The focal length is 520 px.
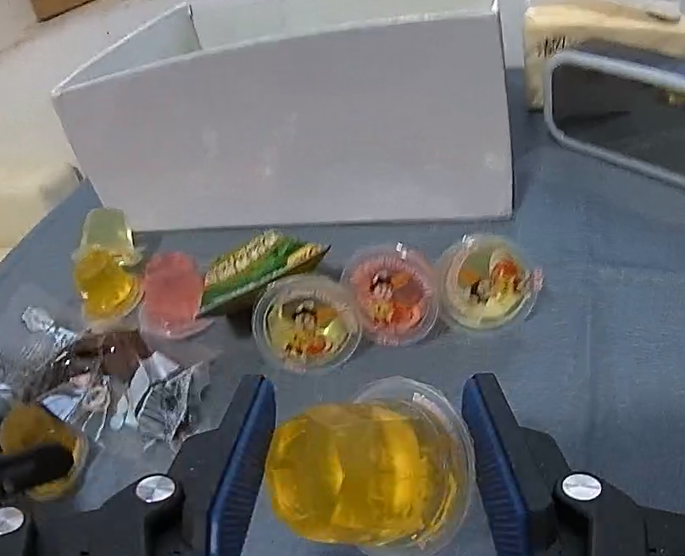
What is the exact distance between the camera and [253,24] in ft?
1.413

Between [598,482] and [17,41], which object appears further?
[17,41]

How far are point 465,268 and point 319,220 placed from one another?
12.3 cm

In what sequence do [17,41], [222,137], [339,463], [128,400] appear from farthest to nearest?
[17,41] > [222,137] > [128,400] > [339,463]

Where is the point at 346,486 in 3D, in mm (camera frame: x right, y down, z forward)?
(0, 41, 96)

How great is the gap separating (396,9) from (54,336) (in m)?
0.358

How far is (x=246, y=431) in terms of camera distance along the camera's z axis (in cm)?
9.5

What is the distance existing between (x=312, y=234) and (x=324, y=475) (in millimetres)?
221

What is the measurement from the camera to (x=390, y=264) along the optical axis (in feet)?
0.732

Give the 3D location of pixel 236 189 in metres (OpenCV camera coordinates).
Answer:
(-0.065, -0.054, 0.311)

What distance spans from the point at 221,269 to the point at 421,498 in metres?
0.191

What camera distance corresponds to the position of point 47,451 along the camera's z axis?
0.195 meters

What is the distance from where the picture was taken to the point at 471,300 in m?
0.219

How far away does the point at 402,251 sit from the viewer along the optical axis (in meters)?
0.223

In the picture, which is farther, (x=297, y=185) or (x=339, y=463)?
(x=297, y=185)

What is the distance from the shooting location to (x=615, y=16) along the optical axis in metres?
0.295

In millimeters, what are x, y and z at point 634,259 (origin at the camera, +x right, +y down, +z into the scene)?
(147, -8, 235)

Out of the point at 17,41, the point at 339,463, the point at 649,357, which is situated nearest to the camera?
the point at 339,463

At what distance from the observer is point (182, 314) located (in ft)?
0.861

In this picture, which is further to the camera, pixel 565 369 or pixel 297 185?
pixel 297 185

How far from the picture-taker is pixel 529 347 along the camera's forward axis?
21.4 centimetres

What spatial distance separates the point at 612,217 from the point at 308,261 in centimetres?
16.9

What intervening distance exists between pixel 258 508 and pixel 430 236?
0.555 ft
